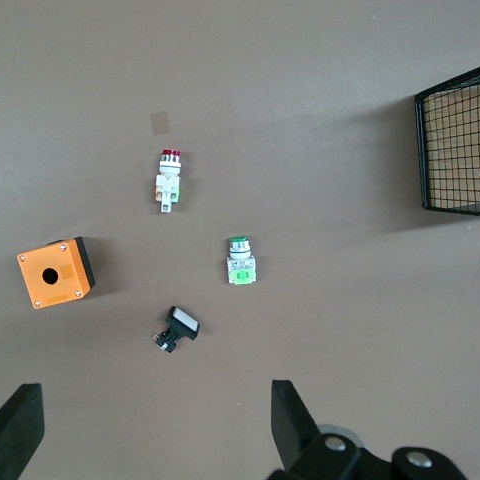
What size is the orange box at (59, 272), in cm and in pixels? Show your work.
Physical size ≈ 8.7 cm
Endpoints: (25, 283), (89, 264)
Size in pixels = √((89 − 25)² + (283 − 264)²) = 67 px
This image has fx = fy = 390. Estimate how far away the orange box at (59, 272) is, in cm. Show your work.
Depth = focal length × physical size ÷ size in pixels = 390 × 8.7 ÷ 67 = 50.6 cm
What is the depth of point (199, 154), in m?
0.536
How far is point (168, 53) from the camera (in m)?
0.516
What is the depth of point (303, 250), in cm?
55.2
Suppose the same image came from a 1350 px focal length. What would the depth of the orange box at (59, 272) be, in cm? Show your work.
Depth = focal length × physical size ÷ size in pixels = 1350 × 8.7 ÷ 67 = 175.3 cm
